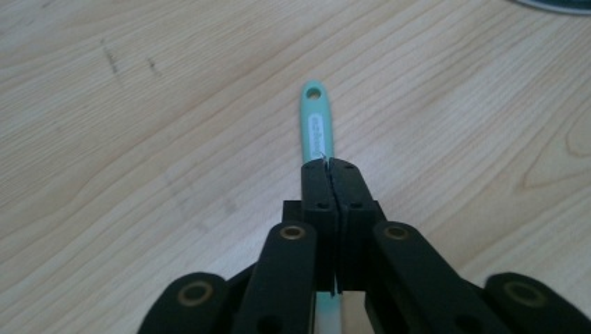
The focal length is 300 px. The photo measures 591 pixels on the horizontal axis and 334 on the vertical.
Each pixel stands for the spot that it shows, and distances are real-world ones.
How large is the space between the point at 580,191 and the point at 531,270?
0.043 m

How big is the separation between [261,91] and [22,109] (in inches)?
5.63

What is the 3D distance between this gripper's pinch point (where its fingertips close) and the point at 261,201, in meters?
0.043

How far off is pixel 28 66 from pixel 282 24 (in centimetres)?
16.0

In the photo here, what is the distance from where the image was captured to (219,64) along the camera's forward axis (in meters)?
0.172

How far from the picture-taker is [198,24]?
7.21 inches

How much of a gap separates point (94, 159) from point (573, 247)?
229 mm

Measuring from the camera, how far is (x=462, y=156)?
0.141 metres

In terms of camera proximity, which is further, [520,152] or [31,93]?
[31,93]

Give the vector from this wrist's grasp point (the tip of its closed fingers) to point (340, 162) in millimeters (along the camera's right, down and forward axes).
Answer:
(7, -8, 1)

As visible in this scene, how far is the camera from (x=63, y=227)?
0.151 m

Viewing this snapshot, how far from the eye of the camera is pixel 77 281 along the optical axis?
5.56 inches

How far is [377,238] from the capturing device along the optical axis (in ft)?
0.233

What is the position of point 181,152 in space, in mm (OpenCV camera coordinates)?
(-58, -7, 157)

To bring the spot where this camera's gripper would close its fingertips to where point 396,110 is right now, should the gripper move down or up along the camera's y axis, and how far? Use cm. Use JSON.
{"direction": "up", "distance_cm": 3.5}

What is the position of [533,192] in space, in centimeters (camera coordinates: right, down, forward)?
(10.6, 1.2, 13.2)

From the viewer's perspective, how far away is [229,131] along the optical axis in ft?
0.518

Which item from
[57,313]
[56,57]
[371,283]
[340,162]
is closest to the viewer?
[371,283]

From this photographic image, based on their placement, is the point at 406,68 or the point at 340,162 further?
the point at 406,68

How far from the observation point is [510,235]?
5.04 inches

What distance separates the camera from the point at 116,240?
0.146m

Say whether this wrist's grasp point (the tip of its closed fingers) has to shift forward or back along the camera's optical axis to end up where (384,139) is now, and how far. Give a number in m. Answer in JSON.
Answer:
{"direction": "forward", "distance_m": 0.035}

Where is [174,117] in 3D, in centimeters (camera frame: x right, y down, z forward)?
(-6.5, -2.7, 16.4)

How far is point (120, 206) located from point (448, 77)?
0.179m

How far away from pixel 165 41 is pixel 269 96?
0.078m

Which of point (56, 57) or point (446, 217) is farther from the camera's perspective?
point (56, 57)

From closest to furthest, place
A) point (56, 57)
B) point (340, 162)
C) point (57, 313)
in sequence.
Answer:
point (340, 162) → point (57, 313) → point (56, 57)
